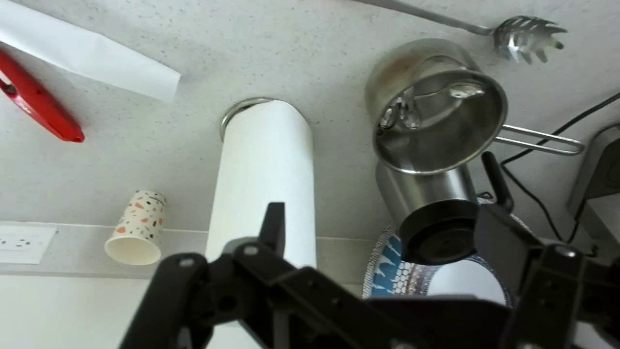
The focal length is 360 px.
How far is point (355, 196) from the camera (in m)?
0.692
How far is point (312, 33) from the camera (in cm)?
45.3
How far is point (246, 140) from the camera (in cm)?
48.0
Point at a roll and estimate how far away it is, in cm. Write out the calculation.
Pixel: (265, 175)
Opposite edges: (217, 179), (313, 185)
Apparent span = √((313 - 217)² + (185 - 179)²) = 96 px
Physical span ≈ 12.6 cm
Distance = focal length × physical span / apparent span = 360 × 12.6 / 96 = 47.2 cm
